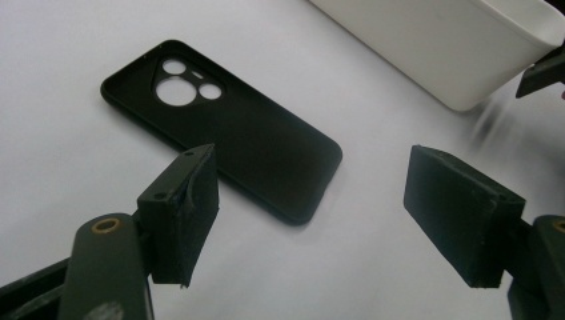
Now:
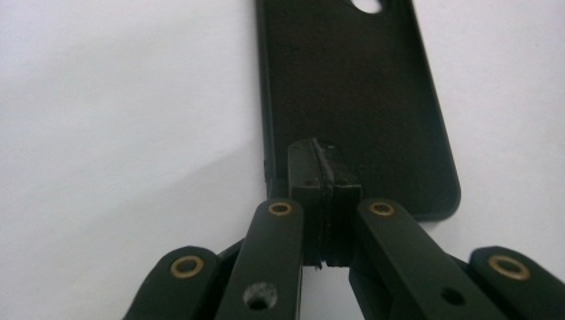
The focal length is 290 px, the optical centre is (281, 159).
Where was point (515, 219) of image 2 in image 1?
[330, 278]
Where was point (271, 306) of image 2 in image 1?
on the gripper
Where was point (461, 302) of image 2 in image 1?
on the gripper
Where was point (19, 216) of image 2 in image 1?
out of view
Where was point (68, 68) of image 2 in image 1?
out of view
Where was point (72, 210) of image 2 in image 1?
out of view
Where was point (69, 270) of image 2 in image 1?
out of view
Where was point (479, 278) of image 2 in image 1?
on the gripper
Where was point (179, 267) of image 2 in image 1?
on the gripper
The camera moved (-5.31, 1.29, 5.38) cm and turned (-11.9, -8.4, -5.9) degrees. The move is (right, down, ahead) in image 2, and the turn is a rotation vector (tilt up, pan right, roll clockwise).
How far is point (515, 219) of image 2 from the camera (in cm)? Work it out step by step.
In image 1: (330, 278)
Lens distortion: small
With the camera's turn undone = (330, 278) rotated by (11.9, 8.4, 5.9) degrees = (361, 221)
Parallax in x = 361 - 515 = -154 px
Pixels from centre = 361 - 281 = 80 px
Depth = (focal length * move right - pixels from centre * move ahead) / parallax = (290 * (-5.31) - 80 * 5.38) / (-154) = (-1539.9 - 430.4) / (-154) = -1970.3 / (-154) = 12.8 cm
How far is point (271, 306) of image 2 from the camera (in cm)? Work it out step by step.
In image 1: it moves with the camera, so can't triangulate
Depth ~ 4.5 cm
